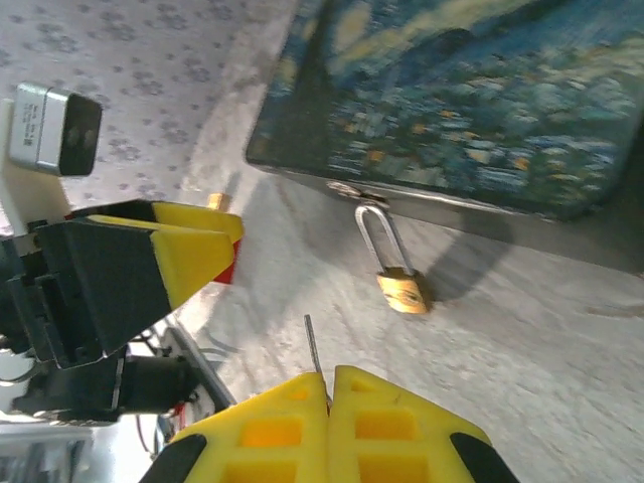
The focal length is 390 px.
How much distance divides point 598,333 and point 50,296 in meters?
0.23

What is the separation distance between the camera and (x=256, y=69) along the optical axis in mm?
550

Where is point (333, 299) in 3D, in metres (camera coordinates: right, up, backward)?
(0.008, -0.044, -0.305)

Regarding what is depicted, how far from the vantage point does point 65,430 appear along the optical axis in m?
0.68

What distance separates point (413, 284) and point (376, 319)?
0.05m

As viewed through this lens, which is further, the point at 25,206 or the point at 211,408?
the point at 211,408

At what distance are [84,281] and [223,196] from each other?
0.35 m

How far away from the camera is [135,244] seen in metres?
0.16

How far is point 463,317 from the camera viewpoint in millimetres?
219

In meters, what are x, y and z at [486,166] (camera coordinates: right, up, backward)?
(0.056, 0.026, -0.134)

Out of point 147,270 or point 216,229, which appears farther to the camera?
point 216,229

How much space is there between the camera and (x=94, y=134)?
225mm

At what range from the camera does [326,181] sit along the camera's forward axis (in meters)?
0.22

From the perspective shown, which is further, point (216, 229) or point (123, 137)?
point (123, 137)

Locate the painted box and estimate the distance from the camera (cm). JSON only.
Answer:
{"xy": [473, 101], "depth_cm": 14.5}

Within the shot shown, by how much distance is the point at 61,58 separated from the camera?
1.885 feet

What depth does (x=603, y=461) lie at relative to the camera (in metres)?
0.16

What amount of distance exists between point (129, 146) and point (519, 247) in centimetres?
63.8

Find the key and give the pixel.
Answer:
(313, 347)
